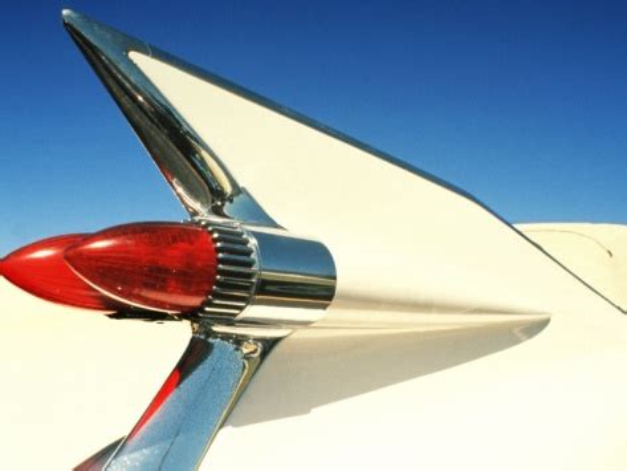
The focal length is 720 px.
Is the camera more than 40 inches away from the red plastic lens at (149,264)? Answer yes or no.
=> no
Tell me if the surface at (228,206) is nearer to the camera than 50 inches. Answer yes or no.
=> yes
Work out how far the chrome trim strip at (163,126) is from the camera's viewpoint.
=> 28.2 inches
Which is further into the scene, the surface at (317,368) or the ribbed chrome band?
=> the surface at (317,368)
camera-to-surface at (394,308) minus camera-to-surface at (223,341)?
=> 5.8 inches
